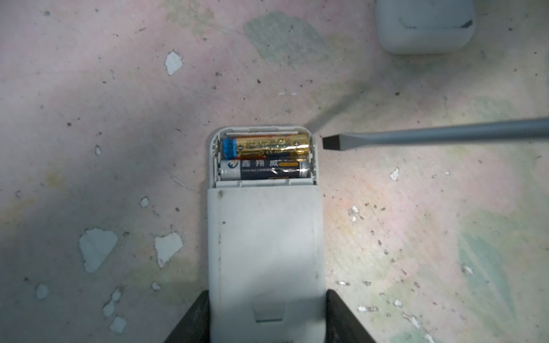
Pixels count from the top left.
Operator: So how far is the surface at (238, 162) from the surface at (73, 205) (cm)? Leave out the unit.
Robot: 8.8
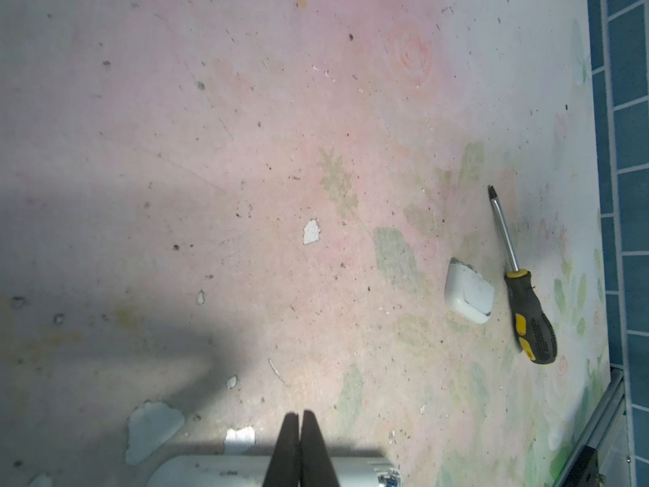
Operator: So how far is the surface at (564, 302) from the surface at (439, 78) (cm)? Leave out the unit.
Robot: 30.7
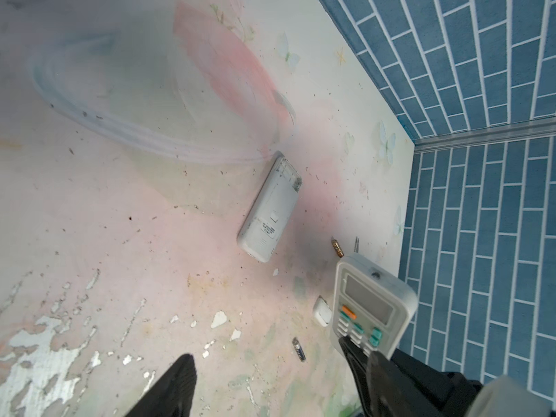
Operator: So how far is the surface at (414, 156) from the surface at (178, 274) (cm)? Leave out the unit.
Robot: 85.4
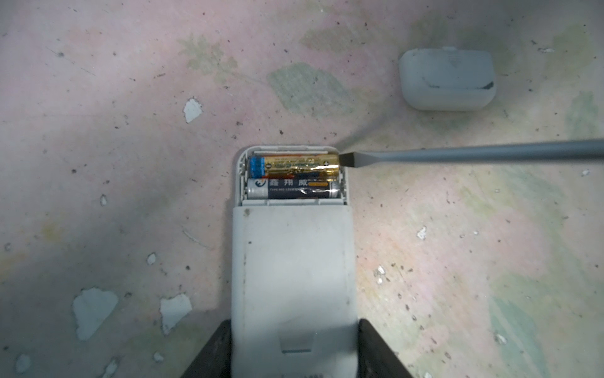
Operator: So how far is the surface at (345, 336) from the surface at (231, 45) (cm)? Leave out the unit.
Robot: 15.2
